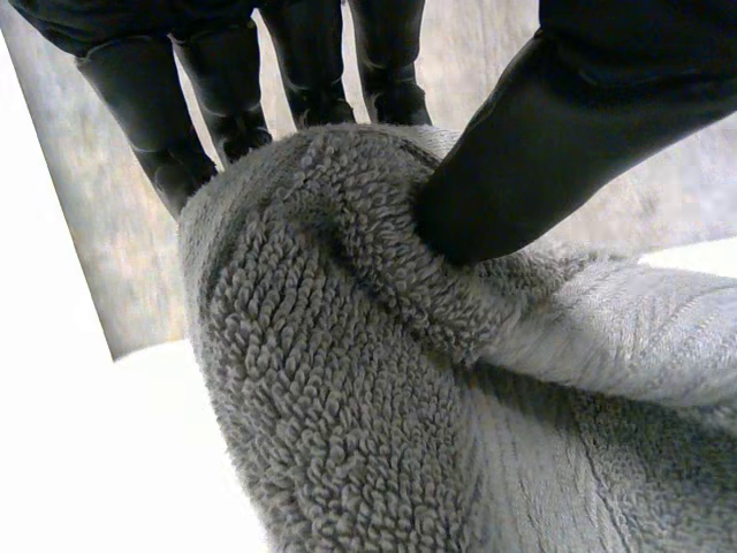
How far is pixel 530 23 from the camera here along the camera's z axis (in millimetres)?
566

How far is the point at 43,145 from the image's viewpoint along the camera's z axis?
0.546 meters

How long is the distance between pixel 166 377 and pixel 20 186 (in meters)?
0.287

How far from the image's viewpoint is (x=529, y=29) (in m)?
0.568

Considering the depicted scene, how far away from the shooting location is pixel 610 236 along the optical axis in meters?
0.648

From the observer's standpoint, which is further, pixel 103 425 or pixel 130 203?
pixel 130 203

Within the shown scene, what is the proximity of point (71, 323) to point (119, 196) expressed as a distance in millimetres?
169

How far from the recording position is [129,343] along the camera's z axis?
61.7 centimetres

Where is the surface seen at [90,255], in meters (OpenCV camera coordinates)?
(-0.362, -0.033, 0.582)

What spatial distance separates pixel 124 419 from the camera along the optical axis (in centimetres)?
44.7

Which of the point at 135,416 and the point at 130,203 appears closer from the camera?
the point at 135,416

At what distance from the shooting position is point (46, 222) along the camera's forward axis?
1.797ft

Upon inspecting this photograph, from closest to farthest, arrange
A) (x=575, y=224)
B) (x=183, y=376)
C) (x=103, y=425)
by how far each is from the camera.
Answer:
(x=103, y=425) → (x=183, y=376) → (x=575, y=224)

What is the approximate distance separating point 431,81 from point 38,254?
20.96 inches

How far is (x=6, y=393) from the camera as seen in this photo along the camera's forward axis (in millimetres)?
474

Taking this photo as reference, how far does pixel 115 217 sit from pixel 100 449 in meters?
0.301

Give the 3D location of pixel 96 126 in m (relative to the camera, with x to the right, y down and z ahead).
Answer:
(-0.334, -0.189, 0.548)

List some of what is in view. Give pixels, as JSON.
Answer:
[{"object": "towel", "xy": [347, 381]}]
